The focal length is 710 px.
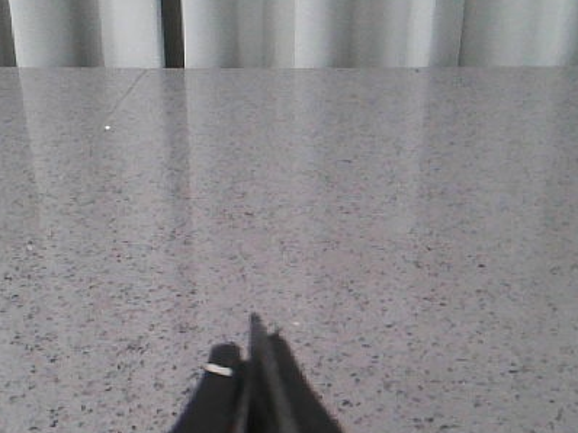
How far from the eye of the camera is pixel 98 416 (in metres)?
0.245

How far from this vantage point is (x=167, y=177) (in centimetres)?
45.2

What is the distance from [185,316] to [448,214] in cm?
17.3

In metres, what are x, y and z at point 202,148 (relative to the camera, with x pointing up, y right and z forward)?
(0.048, -0.061, 0.503)

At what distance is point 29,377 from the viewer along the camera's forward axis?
0.864 ft

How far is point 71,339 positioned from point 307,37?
0.497 meters

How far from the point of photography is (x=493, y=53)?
0.748m

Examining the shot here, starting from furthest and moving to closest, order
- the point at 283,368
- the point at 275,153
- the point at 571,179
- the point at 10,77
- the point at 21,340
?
the point at 10,77
the point at 275,153
the point at 571,179
the point at 21,340
the point at 283,368

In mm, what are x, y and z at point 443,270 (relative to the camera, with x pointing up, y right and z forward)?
(-26, 73, 345)

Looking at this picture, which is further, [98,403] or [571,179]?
[571,179]

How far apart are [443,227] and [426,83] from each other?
12.57 inches

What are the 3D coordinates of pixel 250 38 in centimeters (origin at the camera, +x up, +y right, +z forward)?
(18.4, -4.0, 73.4)

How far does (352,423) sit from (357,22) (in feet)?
1.803

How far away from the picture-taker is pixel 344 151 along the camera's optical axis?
1.638 ft

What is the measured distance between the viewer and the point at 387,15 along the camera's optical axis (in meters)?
0.718

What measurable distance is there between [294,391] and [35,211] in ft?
1.111

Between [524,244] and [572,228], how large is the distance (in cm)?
3.7

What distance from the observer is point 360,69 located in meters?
0.733

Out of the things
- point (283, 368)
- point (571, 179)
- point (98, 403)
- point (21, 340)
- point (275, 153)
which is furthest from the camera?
point (275, 153)

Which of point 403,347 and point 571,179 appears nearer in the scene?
point 403,347

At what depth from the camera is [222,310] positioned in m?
0.309

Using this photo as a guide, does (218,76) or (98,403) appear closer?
(98,403)

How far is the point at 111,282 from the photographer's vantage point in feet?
1.079
